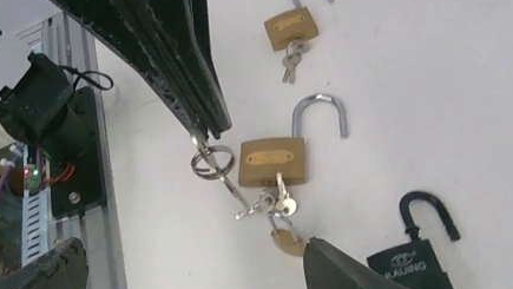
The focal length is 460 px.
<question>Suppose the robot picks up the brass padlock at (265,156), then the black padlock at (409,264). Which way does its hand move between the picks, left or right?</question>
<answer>right</answer>
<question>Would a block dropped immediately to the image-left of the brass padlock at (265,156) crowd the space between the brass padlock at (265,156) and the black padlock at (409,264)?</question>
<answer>no</answer>
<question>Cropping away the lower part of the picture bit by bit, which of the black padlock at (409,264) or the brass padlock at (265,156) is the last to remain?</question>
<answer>the brass padlock</answer>
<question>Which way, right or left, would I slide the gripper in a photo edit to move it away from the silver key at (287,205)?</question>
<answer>left</answer>
